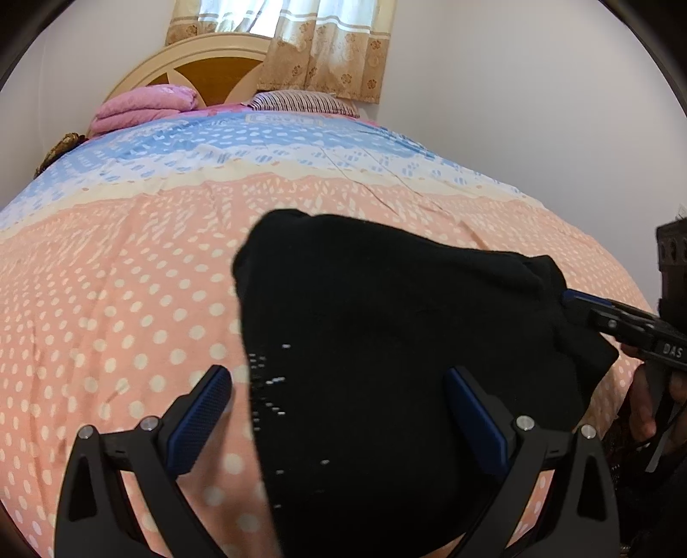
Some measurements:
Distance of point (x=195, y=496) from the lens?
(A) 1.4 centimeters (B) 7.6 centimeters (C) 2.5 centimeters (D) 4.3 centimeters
(B) 7.6 centimeters
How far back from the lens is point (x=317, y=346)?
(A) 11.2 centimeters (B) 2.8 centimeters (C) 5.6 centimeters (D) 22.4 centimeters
(A) 11.2 centimeters
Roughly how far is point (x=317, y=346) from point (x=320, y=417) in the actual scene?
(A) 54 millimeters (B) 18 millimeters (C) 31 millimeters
(C) 31 millimeters
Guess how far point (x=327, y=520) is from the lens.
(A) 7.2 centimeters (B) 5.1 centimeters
(A) 7.2 centimeters
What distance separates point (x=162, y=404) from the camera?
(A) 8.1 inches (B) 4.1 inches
(B) 4.1 inches
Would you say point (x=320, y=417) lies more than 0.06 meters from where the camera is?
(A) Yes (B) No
(A) Yes
